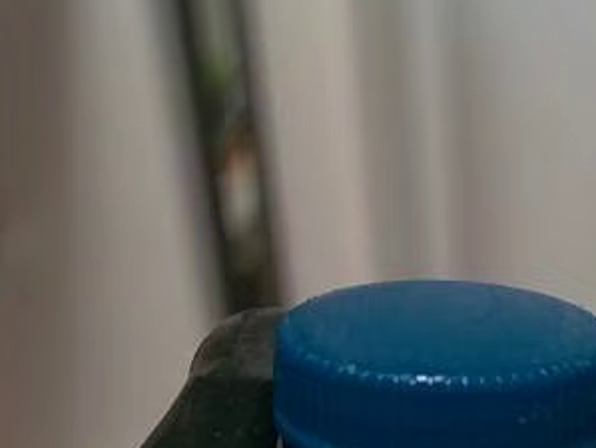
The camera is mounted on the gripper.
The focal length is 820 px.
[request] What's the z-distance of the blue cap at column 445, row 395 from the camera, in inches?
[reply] 2.3 inches
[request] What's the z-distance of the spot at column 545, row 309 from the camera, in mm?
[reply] 75 millimeters
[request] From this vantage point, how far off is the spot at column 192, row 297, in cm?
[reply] 36.5 centimeters
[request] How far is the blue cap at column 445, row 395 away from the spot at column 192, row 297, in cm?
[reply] 31.3 centimeters
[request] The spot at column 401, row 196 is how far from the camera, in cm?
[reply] 32.2 centimeters
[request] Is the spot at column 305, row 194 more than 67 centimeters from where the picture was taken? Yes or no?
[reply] no
